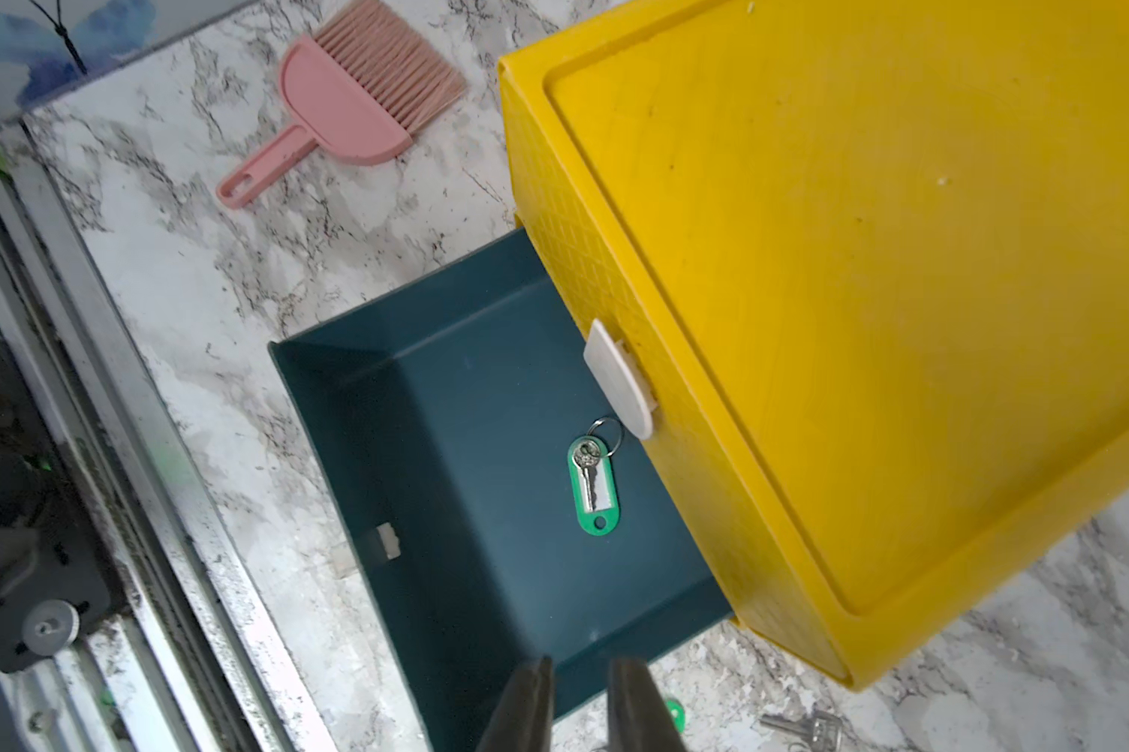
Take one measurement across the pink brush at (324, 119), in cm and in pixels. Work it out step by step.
True span ~ 19.1 cm
Edges: (233, 208), (415, 32)
Apparent span = sqrt((415 - 233)**2 + (208 - 32)**2) = 253 px
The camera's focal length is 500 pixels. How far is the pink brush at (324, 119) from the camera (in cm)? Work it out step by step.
Depth = focal length * true span / apparent span = 500 * 19.1 / 253 = 37.7 cm
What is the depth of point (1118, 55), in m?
0.160
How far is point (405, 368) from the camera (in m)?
0.278
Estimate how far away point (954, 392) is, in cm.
13.7
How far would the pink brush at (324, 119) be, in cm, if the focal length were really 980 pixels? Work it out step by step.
Depth = focal length * true span / apparent span = 980 * 19.1 / 253 = 74.0 cm
